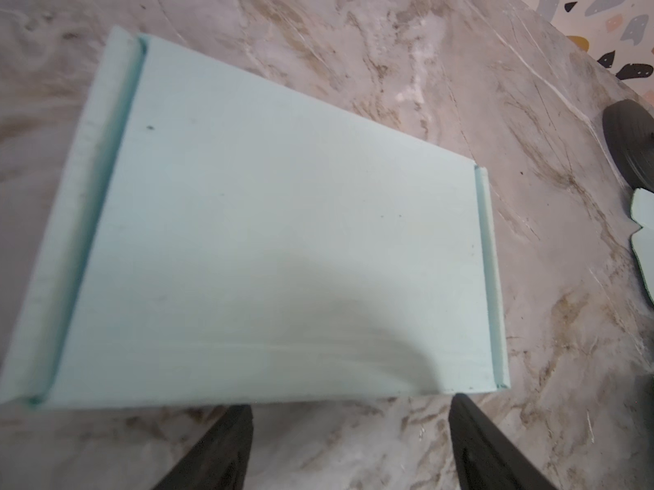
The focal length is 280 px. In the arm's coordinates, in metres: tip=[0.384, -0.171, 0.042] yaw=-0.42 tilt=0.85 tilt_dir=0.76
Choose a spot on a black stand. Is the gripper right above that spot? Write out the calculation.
Black stand: at (637, 140)
Going straight down, the gripper lands at: (317, 401)
Gap right in the picture ≈ 0.349 m
Gap up in the picture ≈ 0.226 m
Picture right, in the arm's axes = (cos(yaw), sin(yaw)) = (cos(-0.42), sin(-0.42)) = (0.913, -0.408)
Picture up, in the arm's axes = (-sin(yaw), cos(yaw)) = (0.408, 0.913)
Move = gap right * picture right + gap up * picture up = 0.349 * (0.913, -0.408) + 0.226 * (0.408, 0.913) = (0.411, 0.064) m
New position = tip + move = (0.384, -0.171) + (0.411, 0.064) = (0.795, -0.107) m
Distance to move = sqrt(0.411^2 + 0.064^2) = 0.416 m
Lined up (within 0.02 m)? 0.416 >= 0.02, so no
